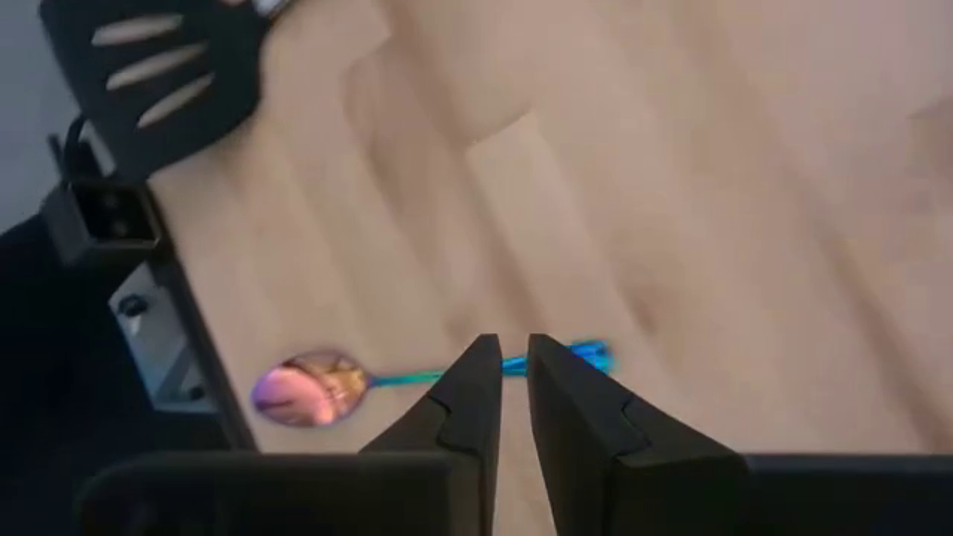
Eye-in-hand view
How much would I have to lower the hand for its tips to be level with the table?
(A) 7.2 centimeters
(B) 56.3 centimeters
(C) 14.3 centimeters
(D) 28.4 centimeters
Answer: C
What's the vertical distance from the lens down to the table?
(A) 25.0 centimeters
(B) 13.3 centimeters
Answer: A
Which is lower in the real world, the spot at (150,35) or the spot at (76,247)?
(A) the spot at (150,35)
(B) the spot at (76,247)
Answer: A
